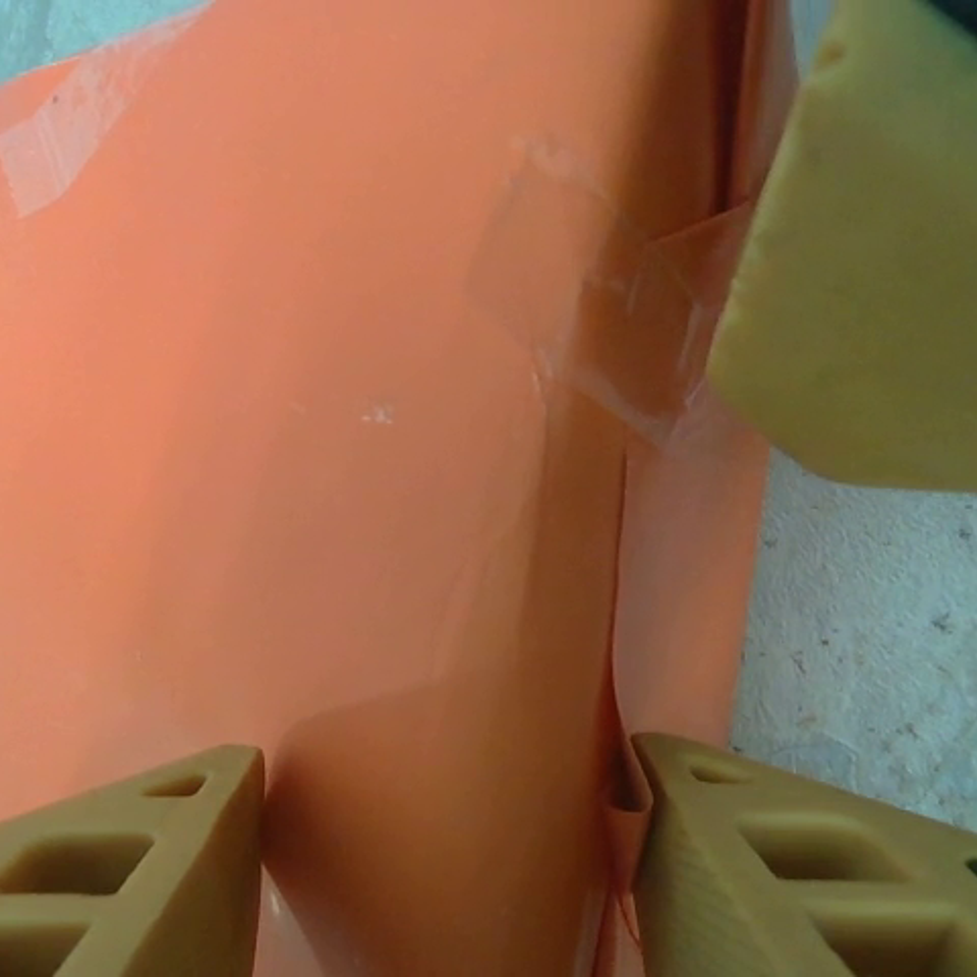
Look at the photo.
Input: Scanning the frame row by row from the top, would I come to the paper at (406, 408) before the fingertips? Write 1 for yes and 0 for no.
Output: 1.
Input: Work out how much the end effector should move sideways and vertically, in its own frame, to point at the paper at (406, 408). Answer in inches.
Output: 0.2 in left, then 1.6 in up.
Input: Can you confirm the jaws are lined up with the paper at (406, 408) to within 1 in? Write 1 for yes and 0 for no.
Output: 0
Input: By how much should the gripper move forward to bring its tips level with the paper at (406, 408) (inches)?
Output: 0.5 in.
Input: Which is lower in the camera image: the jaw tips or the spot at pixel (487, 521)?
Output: The jaw tips.
